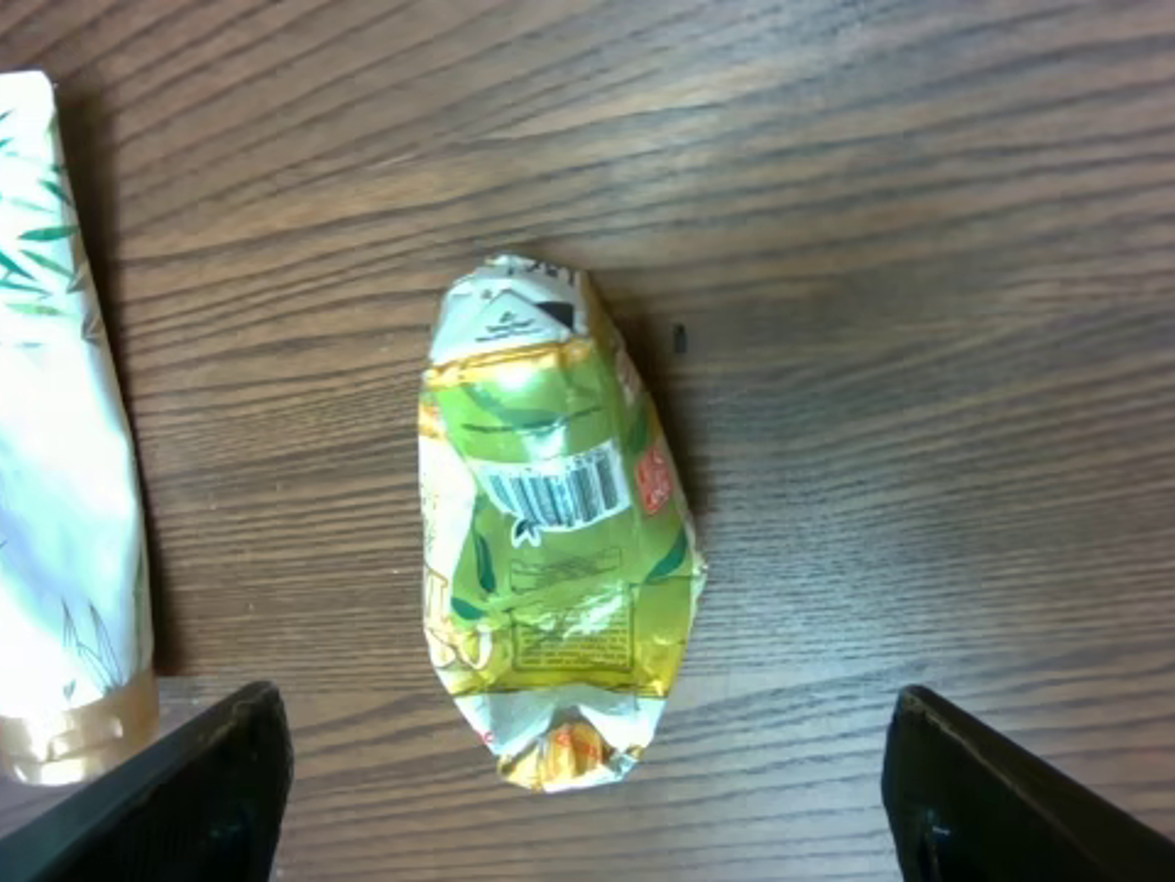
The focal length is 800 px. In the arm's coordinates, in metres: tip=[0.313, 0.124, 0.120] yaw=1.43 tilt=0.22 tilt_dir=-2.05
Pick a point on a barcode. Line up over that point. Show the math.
Barcode: pixel (559, 493)
Going straight down, the gripper lands at: (674, 443)
Offset right in the picture ≈ -0.021 m
Offset up in the picture ≈ -0.003 m
Picture right, in the arm's axes = (cos(yaw), sin(yaw)) = (cos(1.43), sin(1.43)) = (0.140, 0.990)
Picture up, in the arm's axes = (-sin(yaw), cos(yaw)) = (-0.990, 0.140)
Move = offset right × picture right + offset up × picture up = -0.021 × (0.140, 0.990) + (-0.003) × (-0.990, 0.140) = (0.000, -0.021) m
Goal = tip + move = (0.313, 0.124) + (0.000, -0.021) = (0.313, 0.103) m
Length of the move = √(0.000² + (-0.021)²) = 0.021 m
Lined up already (within 0.02 m)? 0.021 ≥ 0.02, so no
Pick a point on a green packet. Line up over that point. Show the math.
Green packet: pixel (566, 562)
Going straight down, the gripper lands at: (674, 443)
Offset right in the picture ≈ -0.019 m
Offset up in the picture ≈ -0.021 m
Picture right, in the arm's axes = (cos(yaw), sin(yaw)) = (cos(1.43), sin(1.43)) = (0.140, 0.990)
Picture up, in the arm's axes = (-sin(yaw), cos(yaw)) = (-0.990, 0.140)
Move = offset right × picture right + offset up × picture up = -0.019 × (0.140, 0.990) + (-0.021) × (-0.990, 0.140) = (0.018, -0.022) m
Goal = tip + move = (0.313, 0.124) + (0.018, -0.022) = (0.331, 0.102) m
Length of the move = √(0.018² + (-0.022)²) = 0.028 m
Lined up already (within 0.02 m)? 0.028 ≥ 0.02, so no
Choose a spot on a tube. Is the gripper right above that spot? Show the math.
Tube: pixel (33, 476)
Going straight down, the gripper lands at: (674, 443)
Offset right in the picture ≈ -0.185 m
Offset up in the picture ≈ -0.025 m
Picture right, in the arm's axes = (cos(yaw), sin(yaw)) = (cos(1.43), sin(1.43)) = (0.140, 0.990)
Picture up, in the arm's axes = (-sin(yaw), cos(yaw)) = (-0.990, 0.140)
Move = offset right × picture right + offset up × picture up = -0.185 × (0.140, 0.990) + (-0.025) × (-0.990, 0.140) = (-0.001, -0.187) m
Goal = tip + move = (0.313, 0.124) + (-0.001, -0.187) = (0.312, -0.063) m
Length of the move = √((-0.001)² + (-0.187)²) = 0.187 m
Lined up (within 0.02 m)? 0.187 ≥ 0.02, so no
